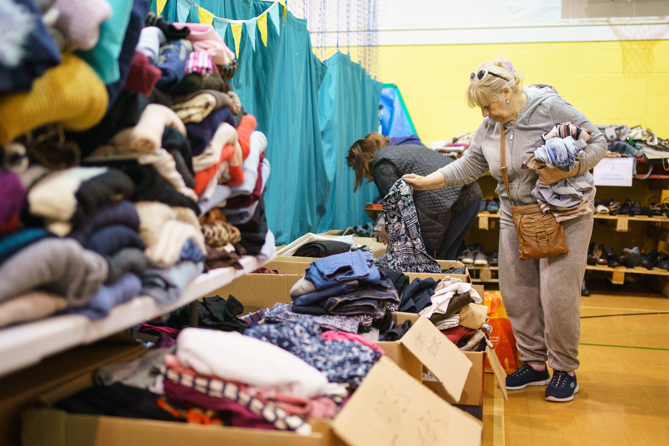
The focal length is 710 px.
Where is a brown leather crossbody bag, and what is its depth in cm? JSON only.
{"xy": [533, 223], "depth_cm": 305.3}
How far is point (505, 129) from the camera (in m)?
3.159
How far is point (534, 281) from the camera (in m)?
3.273
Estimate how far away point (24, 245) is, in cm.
139.8
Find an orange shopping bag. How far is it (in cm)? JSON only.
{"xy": [501, 333], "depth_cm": 350.2}
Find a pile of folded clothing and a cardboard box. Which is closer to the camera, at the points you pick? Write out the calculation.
Pile of folded clothing: pixel (234, 378), depth ≈ 164.3 cm
Cardboard box: pixel (259, 290), depth ≈ 273.1 cm
Compare the depths: 164.3 < 273.1
Answer: pile of folded clothing
